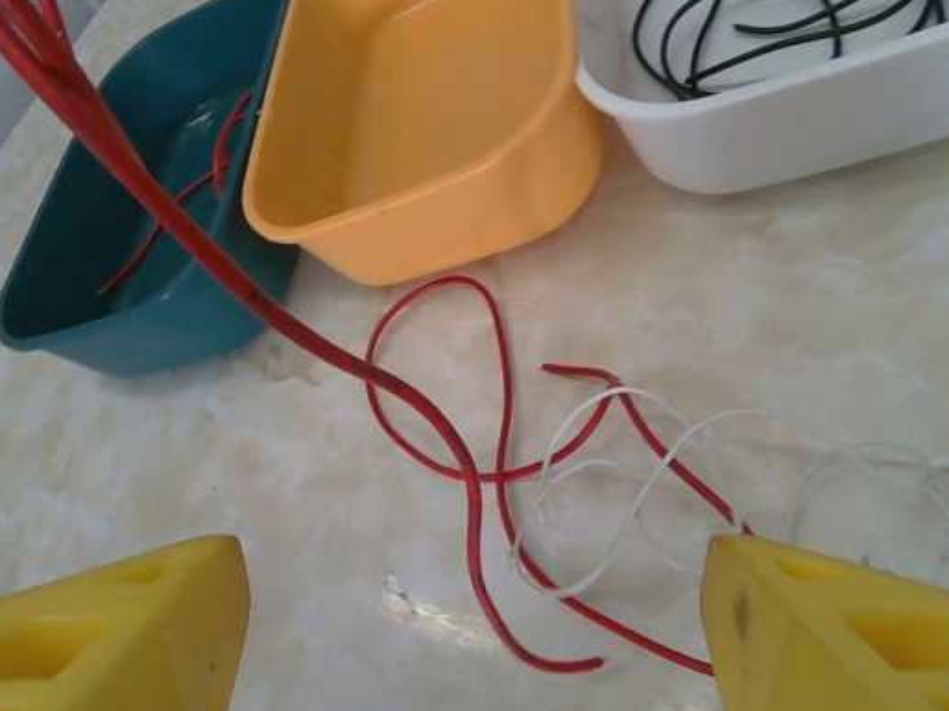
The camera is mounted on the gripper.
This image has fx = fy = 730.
Taking the white tray at (767,143) as the fixed target, in which direction, right or left, must the orange tray at (416,87) travel within the frame?
Answer: right
Is the white tray at (767,143) supposed to come closer to the camera or go farther from the camera to get to the orange tray at (416,87)?
Answer: farther
